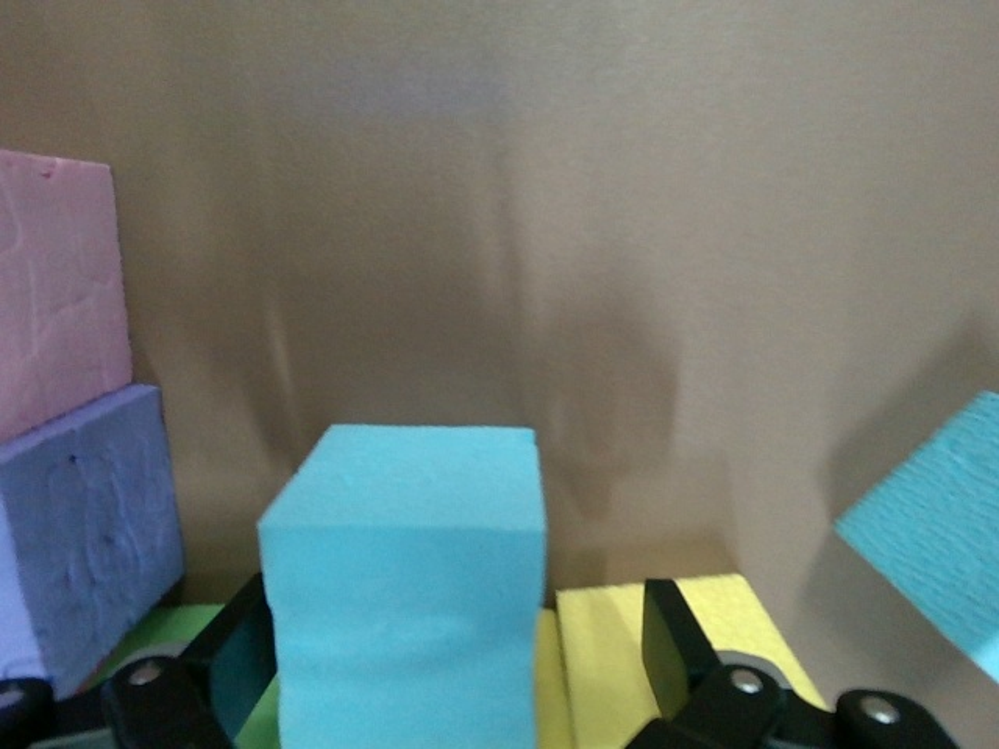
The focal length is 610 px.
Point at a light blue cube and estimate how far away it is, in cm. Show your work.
Location: (408, 578)
Opposite edges: (266, 587), (543, 587)
Apparent size = 543 − 266 = 277 px
Physical size ≈ 5.6 cm
Depth = focal length × physical size / apparent size = 610 × 5.6 / 277 = 12.3 cm
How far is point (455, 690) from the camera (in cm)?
12.7
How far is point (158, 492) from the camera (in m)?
0.17
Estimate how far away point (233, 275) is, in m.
0.16
